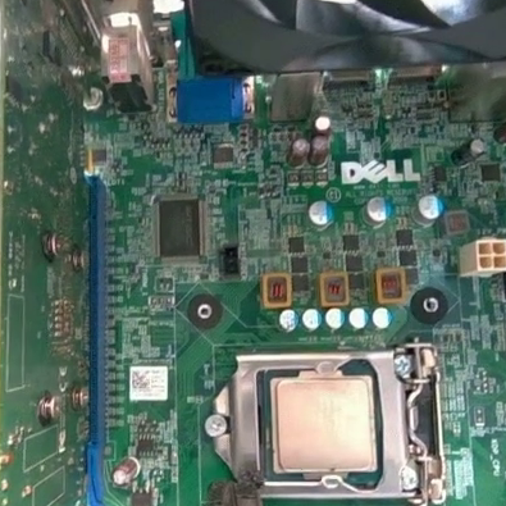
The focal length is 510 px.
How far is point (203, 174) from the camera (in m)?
0.179
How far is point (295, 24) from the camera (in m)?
0.117
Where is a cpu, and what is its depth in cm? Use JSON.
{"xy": [326, 422], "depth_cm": 16.1}
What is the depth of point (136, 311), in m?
0.175
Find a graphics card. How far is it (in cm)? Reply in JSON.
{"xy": [39, 338], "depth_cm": 12.3}
